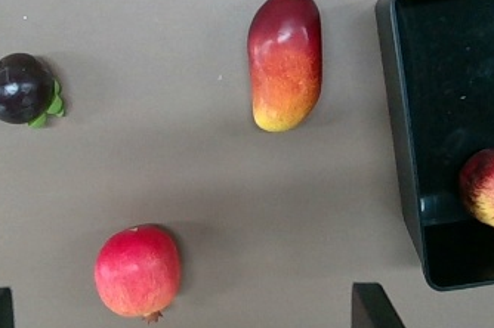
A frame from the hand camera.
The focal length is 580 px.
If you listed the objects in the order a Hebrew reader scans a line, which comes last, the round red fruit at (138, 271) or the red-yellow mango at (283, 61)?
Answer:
the round red fruit
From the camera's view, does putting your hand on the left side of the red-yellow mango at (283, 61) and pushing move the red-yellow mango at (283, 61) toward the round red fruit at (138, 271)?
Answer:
no
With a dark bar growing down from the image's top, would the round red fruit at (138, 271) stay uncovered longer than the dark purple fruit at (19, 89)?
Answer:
yes
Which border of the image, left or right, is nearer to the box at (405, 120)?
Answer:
right
